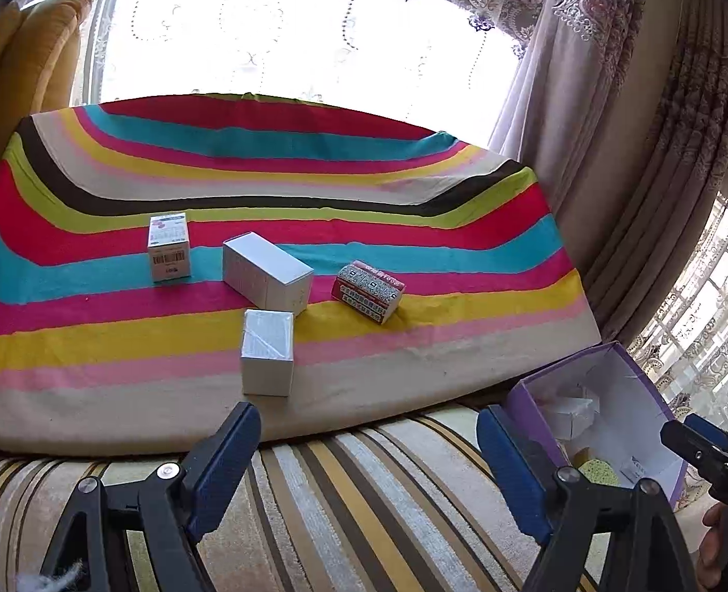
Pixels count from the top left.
Q1. Is the striped cloth seen at (425, 251) or is the spot at pixel (394, 530) the farther one from the camera?
A1. The striped cloth seen at (425, 251).

Q2. Which one's nearer, the spot at pixel (528, 509) or the spot at pixel (102, 294)?
A2. The spot at pixel (528, 509).

Q3. Can you tell how far the spot at pixel (396, 90) is from the camera?
A3. About 625 millimetres.

Q4. I want to know how far the spot at pixel (434, 409) is from the camera.
A4. About 243 millimetres.

Q5. What's the depth of the spot at pixel (388, 340) in this frame?
A5. About 273 millimetres.

Q6. Would you say the spot at pixel (476, 95) sits under 480 millimetres away from the camera?
A6. No.

